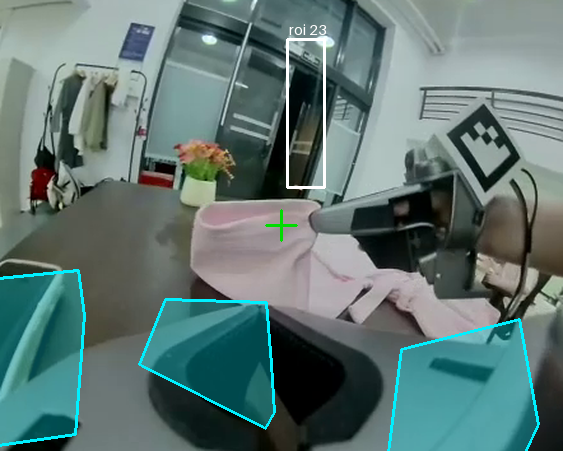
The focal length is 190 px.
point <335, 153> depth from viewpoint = 335 cm
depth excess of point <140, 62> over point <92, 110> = 29 cm
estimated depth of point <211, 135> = 228 cm
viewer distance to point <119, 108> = 139 cm
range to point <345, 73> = 283 cm
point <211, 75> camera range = 195 cm
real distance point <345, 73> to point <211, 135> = 267 cm
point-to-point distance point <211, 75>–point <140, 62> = 90 cm
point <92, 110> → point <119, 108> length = 49 cm
